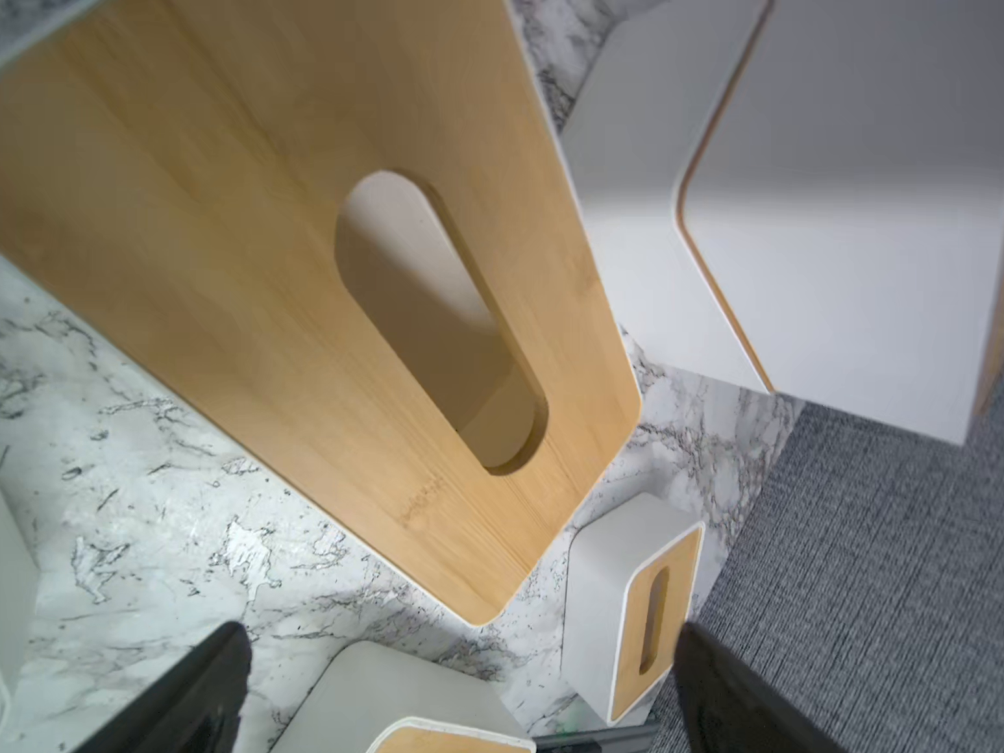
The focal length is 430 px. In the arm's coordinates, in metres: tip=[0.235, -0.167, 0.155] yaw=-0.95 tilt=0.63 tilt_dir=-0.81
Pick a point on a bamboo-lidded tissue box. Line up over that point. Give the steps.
Bamboo-lidded tissue box: pixel (635, 550)
Going straight down, the gripper lands at: (355, 519)
Gap right in the picture ≈ 0.257 m
Gap up in the picture ≈ -0.168 m
Picture right, in the arm's axes = (cos(yaw), sin(yaw)) = (cos(-0.95), sin(-0.95)) = (0.582, -0.813)
Picture up, in the arm's axes = (-sin(yaw), cos(yaw)) = (0.813, 0.582)
Move = gap right × picture right + gap up × picture up = 0.257 × (0.582, -0.813) + (-0.168) × (0.813, 0.582) = (0.013, -0.307) m
Goal = tip + move = (0.235, -0.167) + (0.013, -0.307) = (0.248, -0.474) m
Distance to move = √(0.013² + (-0.307)²) = 0.307 m
Already lined up (within 0.02 m)? 0.307 ≥ 0.02, so no
